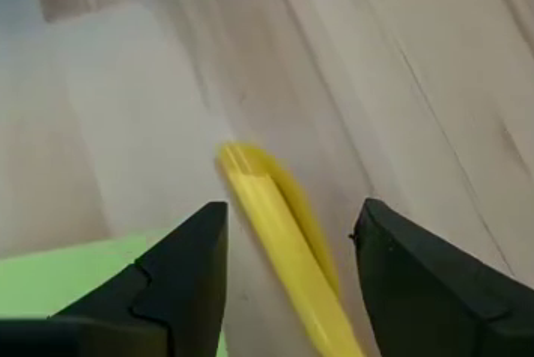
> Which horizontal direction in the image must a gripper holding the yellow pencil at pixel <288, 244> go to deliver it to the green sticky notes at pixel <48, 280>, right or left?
left
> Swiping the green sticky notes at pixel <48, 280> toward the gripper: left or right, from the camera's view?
right
